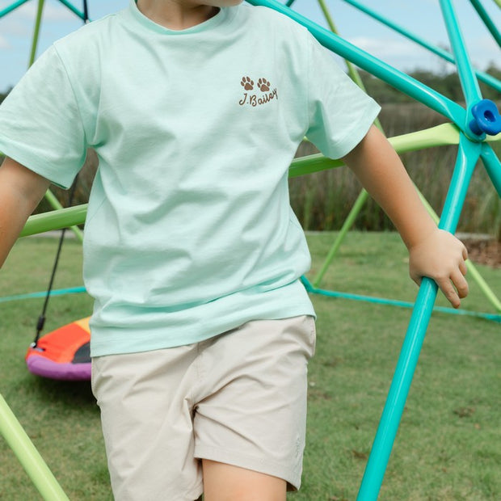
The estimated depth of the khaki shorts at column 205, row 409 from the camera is 140.7 cm.
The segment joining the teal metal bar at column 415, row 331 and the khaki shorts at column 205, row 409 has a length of 28.8 cm.
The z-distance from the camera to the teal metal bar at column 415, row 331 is 142.4 cm.
